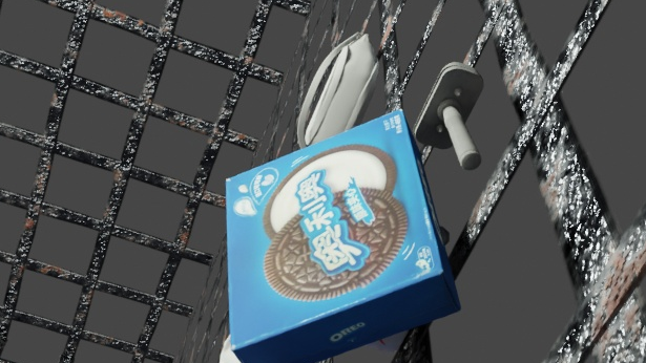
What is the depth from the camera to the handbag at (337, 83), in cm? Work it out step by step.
Edges: (362, 32), (304, 147)
True size across the view ≈ 20.7 cm
Size in pixels = sqrt((362 - 304)^2 + (147 - 32)^2) = 129 px
Focal length ≈ 960 px
Depth = focal length * true size / size in pixels = 960 * 20.7 / 129 = 154.0 cm
